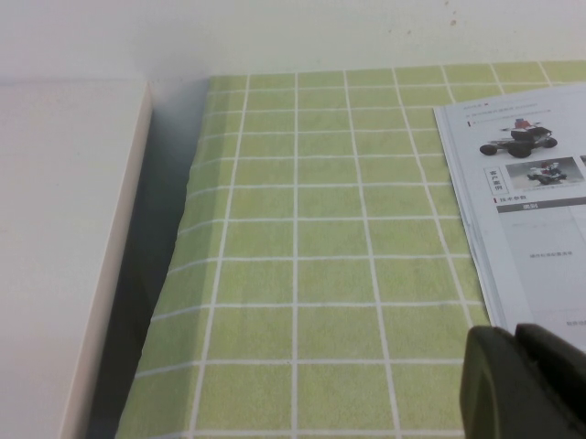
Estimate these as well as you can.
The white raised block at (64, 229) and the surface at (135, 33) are 0.237 m apart.
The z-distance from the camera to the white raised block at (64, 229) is 0.399 m.
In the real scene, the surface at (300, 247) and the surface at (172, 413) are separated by 0.140 m, point to point.
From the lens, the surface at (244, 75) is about 0.572 m away.
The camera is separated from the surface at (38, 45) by 0.543 m.
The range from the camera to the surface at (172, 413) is 0.288 m.
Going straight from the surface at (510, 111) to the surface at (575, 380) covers 0.465 m.
